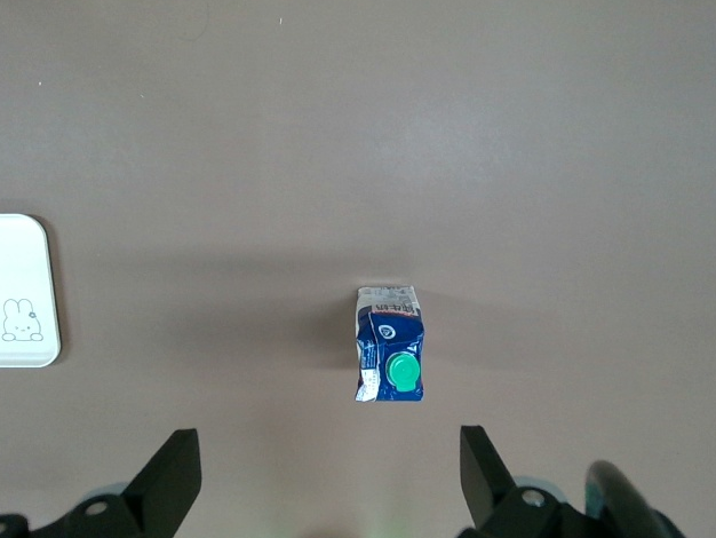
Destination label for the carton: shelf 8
Prompt: From this vantage point, how far off is the milk at pixel (389, 358)? I need it in m.
Response: 0.421 m.

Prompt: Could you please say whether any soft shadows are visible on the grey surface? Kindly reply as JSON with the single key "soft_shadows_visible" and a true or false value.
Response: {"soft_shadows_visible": true}

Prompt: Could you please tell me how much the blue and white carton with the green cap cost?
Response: Sorry, I can't tell its price.

Prompt: If I drew a straight line from the surface at (366, 456) to the milk at pixel (389, 358), how long would it be? I need it in m.
Response: 0.301 m.

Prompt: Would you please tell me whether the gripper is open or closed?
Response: The gripper is open.

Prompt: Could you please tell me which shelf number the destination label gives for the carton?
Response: The label gives shelf 8 for the carton.

Prompt: Where along the depth axis is the surface at (121, 496), counting from the camera? I need it in m.
Response: 0.112 m.

Prompt: How far off is the surface at (319, 153) from whoever took this picture? I need it in m.
Response: 0.580 m.

